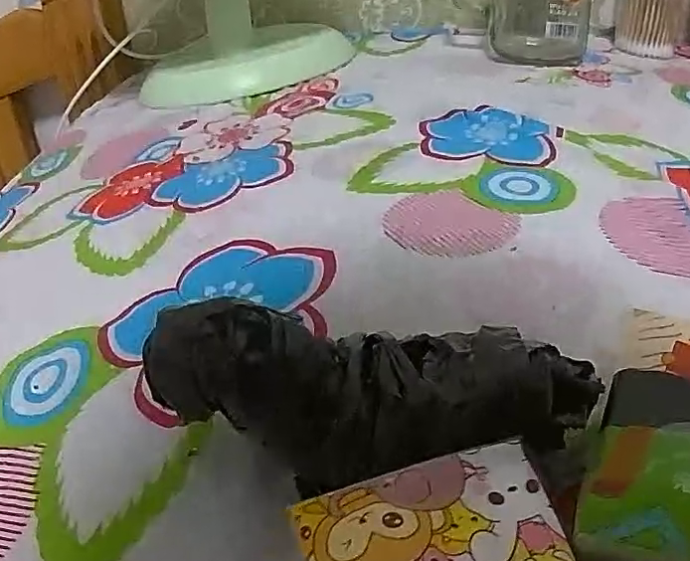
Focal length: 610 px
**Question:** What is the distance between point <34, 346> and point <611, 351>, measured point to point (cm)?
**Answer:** 20.6

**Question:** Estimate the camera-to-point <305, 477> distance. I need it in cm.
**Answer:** 13.4

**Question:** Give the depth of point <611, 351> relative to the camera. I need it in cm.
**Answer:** 16.9

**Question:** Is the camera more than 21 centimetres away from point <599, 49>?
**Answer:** yes

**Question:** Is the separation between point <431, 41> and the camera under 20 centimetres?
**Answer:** no

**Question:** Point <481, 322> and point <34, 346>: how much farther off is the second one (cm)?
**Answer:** 3.0

